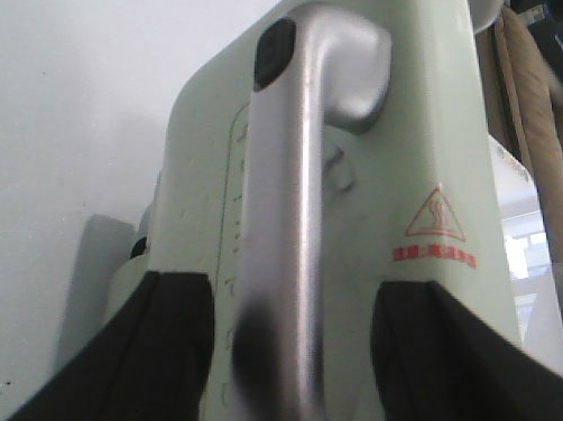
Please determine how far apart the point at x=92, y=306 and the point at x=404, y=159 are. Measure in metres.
0.240
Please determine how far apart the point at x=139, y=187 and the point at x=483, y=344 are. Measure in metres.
0.310
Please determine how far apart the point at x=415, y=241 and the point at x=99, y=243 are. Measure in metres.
0.250
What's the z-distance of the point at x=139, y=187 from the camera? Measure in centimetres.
36.8
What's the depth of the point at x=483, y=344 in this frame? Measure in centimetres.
8.7
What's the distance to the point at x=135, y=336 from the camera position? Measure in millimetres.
91
